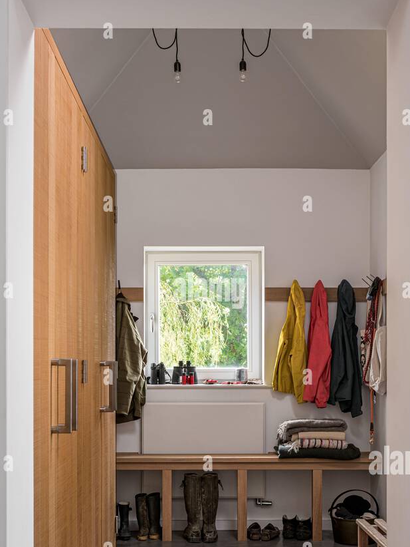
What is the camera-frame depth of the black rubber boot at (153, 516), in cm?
498.0
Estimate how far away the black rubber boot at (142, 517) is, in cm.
494.5
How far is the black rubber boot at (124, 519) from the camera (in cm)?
491.8
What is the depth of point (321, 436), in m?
4.926
